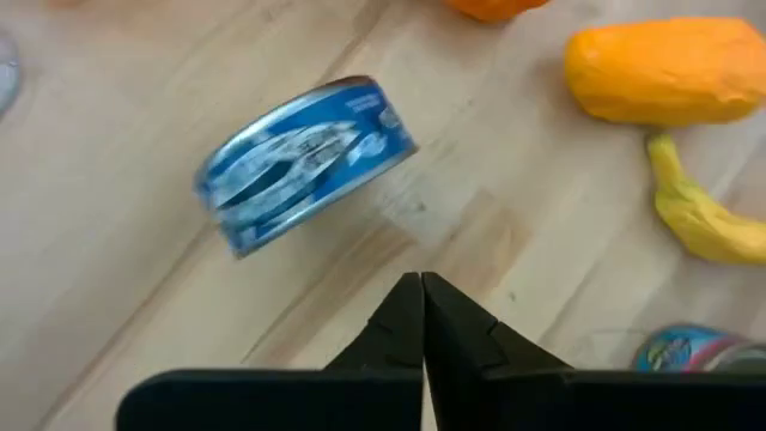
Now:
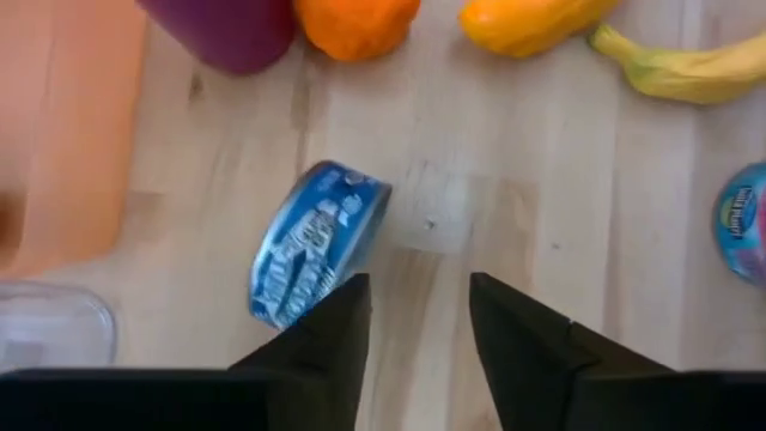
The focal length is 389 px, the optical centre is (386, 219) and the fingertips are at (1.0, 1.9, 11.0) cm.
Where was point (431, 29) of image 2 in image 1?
[532, 34]
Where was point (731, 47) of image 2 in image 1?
[747, 220]
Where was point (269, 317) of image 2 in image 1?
[212, 203]
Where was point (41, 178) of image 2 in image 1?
out of view
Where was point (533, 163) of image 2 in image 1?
[539, 213]
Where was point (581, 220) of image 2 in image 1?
[545, 288]
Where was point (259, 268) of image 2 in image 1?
[231, 148]
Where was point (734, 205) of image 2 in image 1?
[667, 347]
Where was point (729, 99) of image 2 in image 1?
[713, 261]
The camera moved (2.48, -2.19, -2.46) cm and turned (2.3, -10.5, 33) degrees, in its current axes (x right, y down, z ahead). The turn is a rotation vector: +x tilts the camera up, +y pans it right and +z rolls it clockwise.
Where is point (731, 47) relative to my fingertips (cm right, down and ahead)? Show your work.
In image 1: (747, 220)
Lens distortion: small
With the camera's turn undone = (747, 220) rotated by (-2.3, 10.5, -33) degrees = (829, -22)
Disparity in x = 829 - 731 = 98 px
Pixels from centre = 829 - 386 = 443 px
Depth = (focal length · move right - pixels from centre · move ahead) / disparity = (389 · 2.48 - 443 · (-2.46)) / 98 = (964.72 - (-1089.78)) / 98 = 2054.5 / 98 = 21.0 cm
Right of the camera ≈ 18.9 cm
Down from the camera ≈ -9.4 cm
Offset = (right, down, depth) - fingertips = (18.9, -9.4, 21.0) - (1.0, 1.9, 11.0) = (17.9, -11.3, 10.0) cm
If I closed now, would that point be between the fingertips? no
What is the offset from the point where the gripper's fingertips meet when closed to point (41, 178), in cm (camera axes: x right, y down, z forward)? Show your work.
In image 1: out of view, so can't triangulate
Depth by eye ≈ 23.3 cm
Right of the camera ≈ -21.0 cm
Down from the camera ≈ -2.4 cm
Offset = (right, down, depth) - fingertips = (-21.0, -2.4, 23.3) - (1.0, 1.9, 11.0) = (-22.0, -4.3, 12.3) cm
If I closed now, would that point be between the fingertips? no
